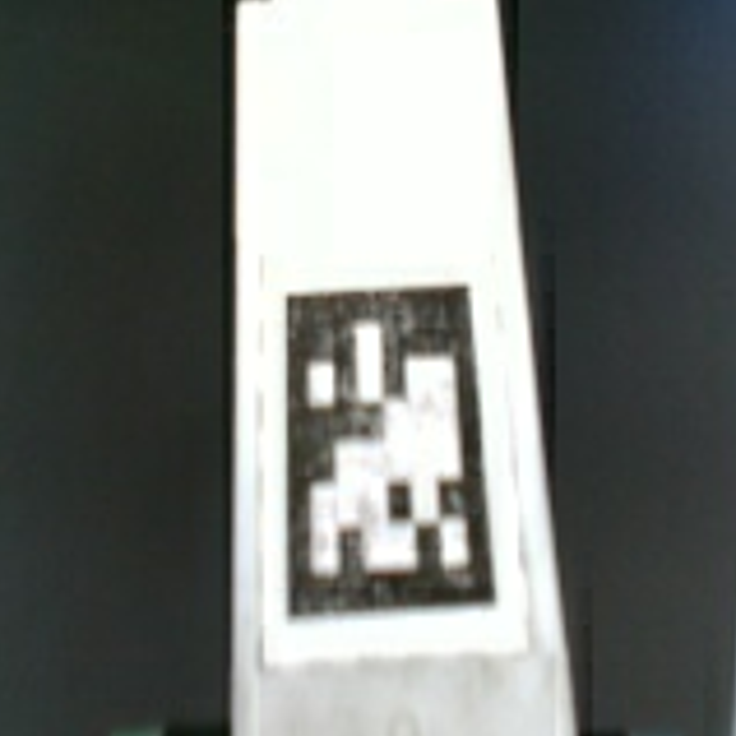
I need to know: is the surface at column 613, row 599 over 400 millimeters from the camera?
no
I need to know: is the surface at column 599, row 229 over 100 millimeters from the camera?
yes
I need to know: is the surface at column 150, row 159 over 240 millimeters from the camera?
no
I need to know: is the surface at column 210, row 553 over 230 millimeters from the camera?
no
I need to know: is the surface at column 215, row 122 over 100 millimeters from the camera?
yes
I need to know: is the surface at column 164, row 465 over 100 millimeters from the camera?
yes
